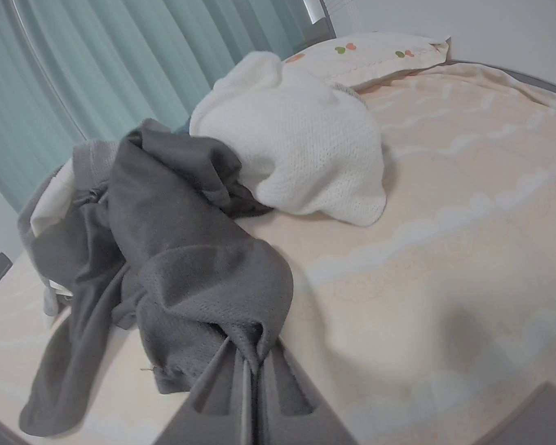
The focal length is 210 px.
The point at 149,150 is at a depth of 0.127m.
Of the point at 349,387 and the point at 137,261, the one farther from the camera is the point at 137,261.
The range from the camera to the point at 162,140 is 0.127m.
